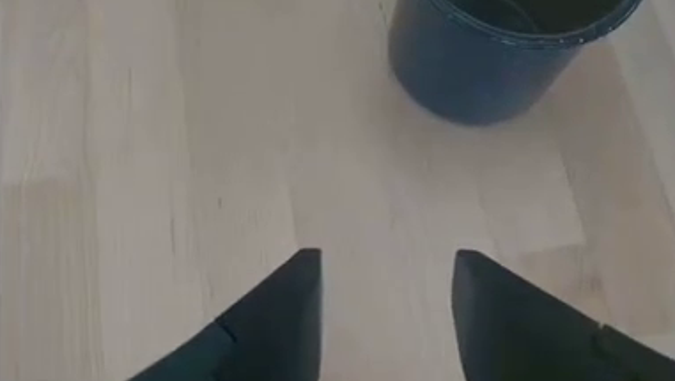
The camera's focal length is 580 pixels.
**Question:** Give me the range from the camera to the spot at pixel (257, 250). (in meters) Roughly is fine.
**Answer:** Approximately 0.27 meters

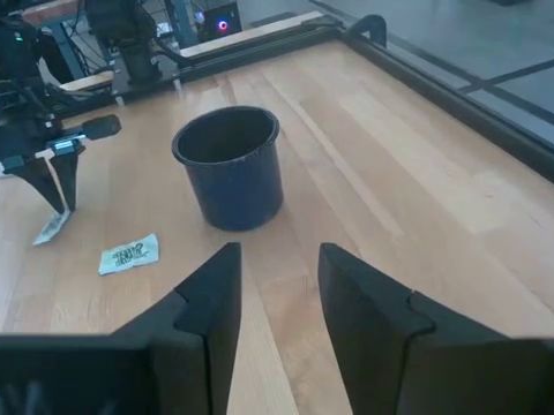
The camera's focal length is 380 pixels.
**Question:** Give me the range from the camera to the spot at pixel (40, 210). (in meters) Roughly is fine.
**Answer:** Approximately 0.45 meters

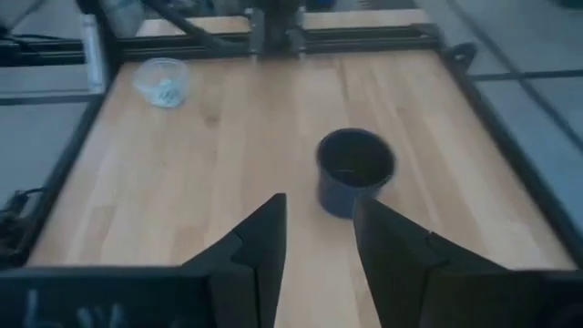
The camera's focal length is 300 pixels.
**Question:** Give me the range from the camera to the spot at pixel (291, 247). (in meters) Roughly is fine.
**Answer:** Approximately 0.40 meters

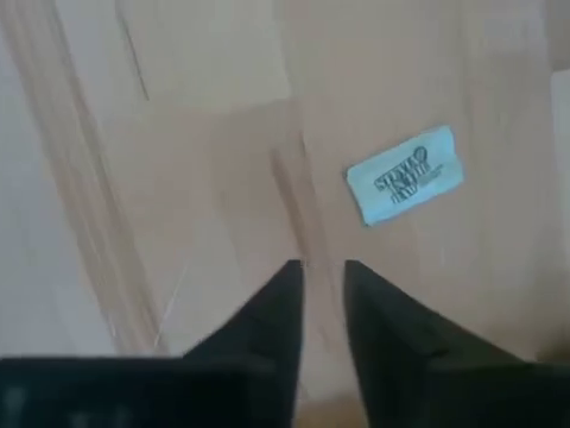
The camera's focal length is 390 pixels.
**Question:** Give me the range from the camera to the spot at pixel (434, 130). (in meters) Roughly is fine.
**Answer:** Approximately 0.20 meters

